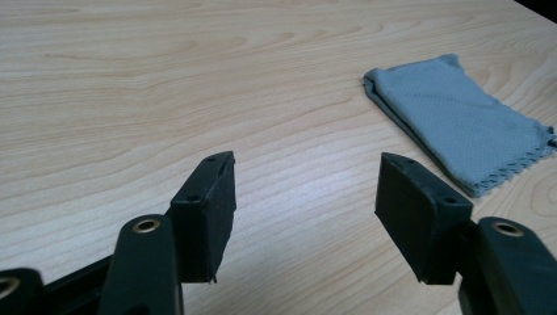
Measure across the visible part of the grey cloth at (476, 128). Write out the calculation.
Physical size: about 12.0 cm
Edge pixels: (411, 63), (519, 170)
Size in pixels = sqrt((519 - 411)^2 + (170 - 63)^2) = 152 px
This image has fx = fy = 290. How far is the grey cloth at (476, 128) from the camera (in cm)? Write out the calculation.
Distance from the camera = focal length * physical size / size in pixels = 290 * 12.0 / 152 = 22.9 cm
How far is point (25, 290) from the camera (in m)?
0.050
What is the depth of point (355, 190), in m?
0.166
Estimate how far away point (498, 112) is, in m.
0.240
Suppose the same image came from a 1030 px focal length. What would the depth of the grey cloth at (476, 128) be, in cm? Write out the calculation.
Distance from the camera = focal length * physical size / size in pixels = 1030 * 12.0 / 152 = 81.3 cm
